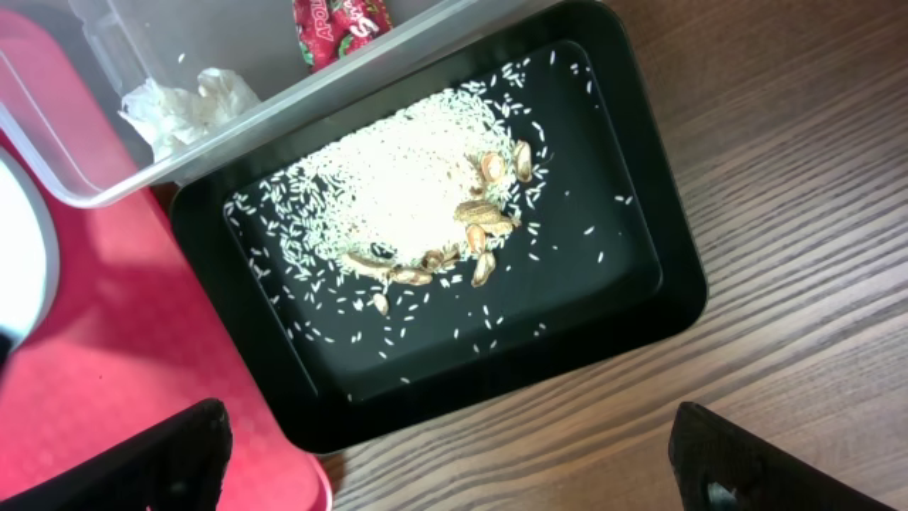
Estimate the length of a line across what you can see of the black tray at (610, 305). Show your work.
True size: about 27.3 cm
Edges: (235, 343), (661, 148)
Size in the image = sqrt((661 - 235)^2 + (343 - 148)^2) = 469 px
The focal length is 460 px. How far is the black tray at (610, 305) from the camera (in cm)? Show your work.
Distance = focal length * true size / size in the image = 460 * 27.3 / 469 = 26.8 cm
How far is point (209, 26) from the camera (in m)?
0.273
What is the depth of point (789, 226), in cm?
27.6
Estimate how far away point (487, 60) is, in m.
0.260
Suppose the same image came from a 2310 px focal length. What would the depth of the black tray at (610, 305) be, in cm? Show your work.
Distance = focal length * true size / size in the image = 2310 * 27.3 / 469 = 134.5 cm
